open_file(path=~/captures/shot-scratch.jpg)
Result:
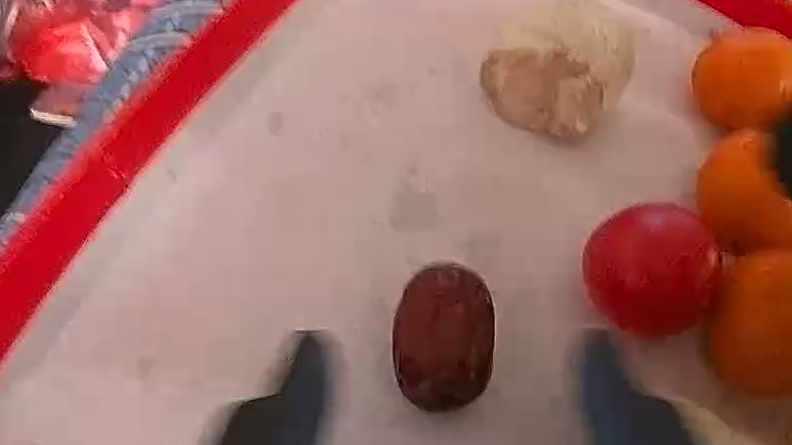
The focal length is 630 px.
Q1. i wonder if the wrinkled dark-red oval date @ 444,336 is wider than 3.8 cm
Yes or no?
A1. no

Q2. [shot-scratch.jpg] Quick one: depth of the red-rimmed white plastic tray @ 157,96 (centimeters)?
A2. 13.5 cm

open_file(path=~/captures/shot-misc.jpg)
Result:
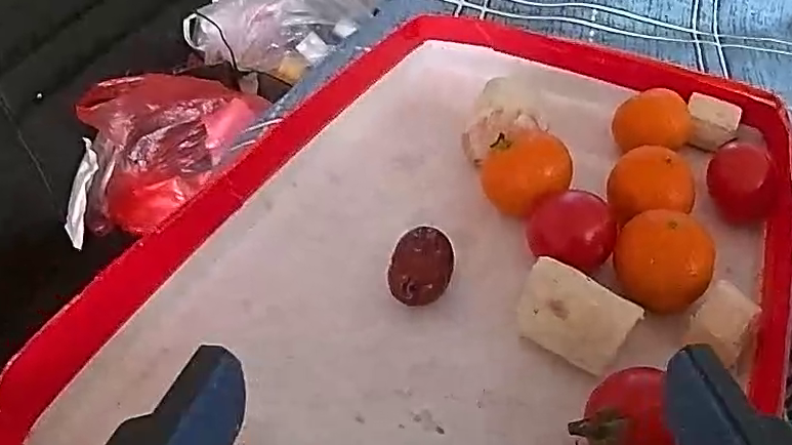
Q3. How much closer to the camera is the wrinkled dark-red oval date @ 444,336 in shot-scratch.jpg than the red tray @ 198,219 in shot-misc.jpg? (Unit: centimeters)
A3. 9.5 cm

